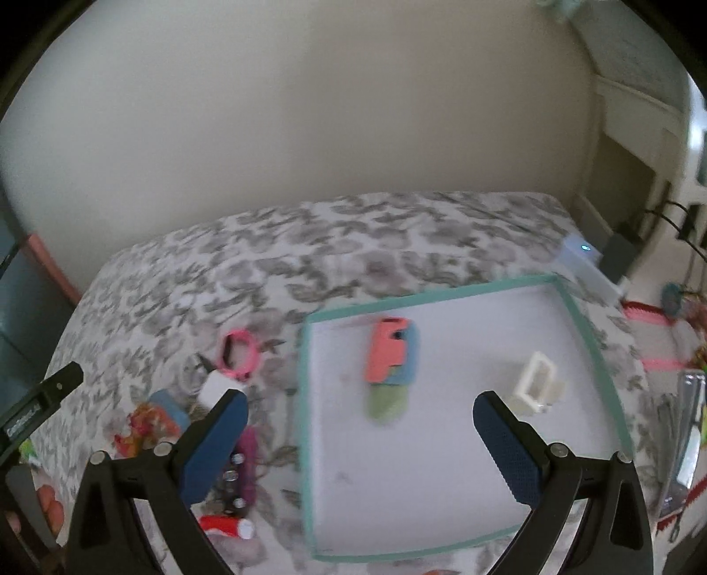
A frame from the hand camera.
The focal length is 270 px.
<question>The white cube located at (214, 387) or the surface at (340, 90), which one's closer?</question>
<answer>The white cube located at (214, 387).</answer>
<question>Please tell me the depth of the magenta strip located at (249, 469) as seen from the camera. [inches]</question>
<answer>About 8.2 in.</answer>
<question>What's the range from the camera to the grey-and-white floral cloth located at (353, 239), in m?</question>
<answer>About 0.387 m.</answer>
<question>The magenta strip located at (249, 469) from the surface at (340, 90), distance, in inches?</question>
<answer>About 21.6 in.</answer>
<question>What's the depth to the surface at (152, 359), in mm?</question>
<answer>About 320 mm.</answer>
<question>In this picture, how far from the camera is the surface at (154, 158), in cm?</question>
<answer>About 43.5 cm.</answer>
